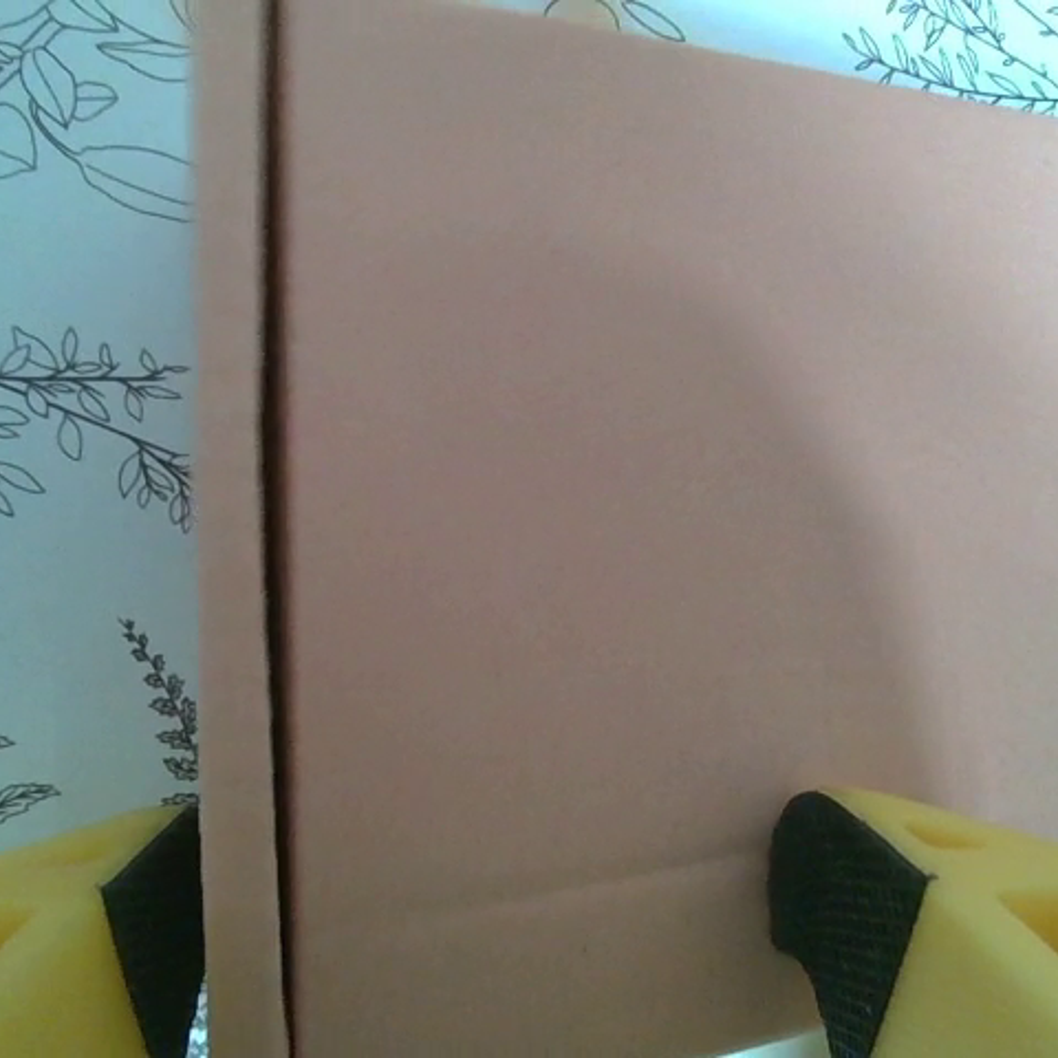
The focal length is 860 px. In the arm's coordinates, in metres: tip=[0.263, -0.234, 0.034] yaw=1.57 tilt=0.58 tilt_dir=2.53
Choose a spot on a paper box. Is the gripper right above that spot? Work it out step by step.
Paper box: pixel (724, 419)
Spot straight below the gripper: (504, 844)
Gap right in the picture: about 0.033 m
Gap up in the picture: about 0.048 m
Picture right, in the arm's axes = (cos(yaw), sin(yaw)) = (cos(1.57), sin(1.57)) = (0.001, 1.000)
Picture up, in the arm's axes = (-sin(yaw), cos(yaw)) = (-1.000, 0.001)
Move = gap right * picture right + gap up * picture up = 0.033 * (0.001, 1.000) + 0.048 * (-1.000, 0.001) = (-0.048, 0.033) m
Goal = tip + move = (0.263, -0.234) + (-0.048, 0.033) = (0.215, -0.201) m
Length of the move = sqrt((-0.048)^2 + 0.033^2) = 0.058 m
Lined up (within 0.02 m)? 0.058 >= 0.02, so no
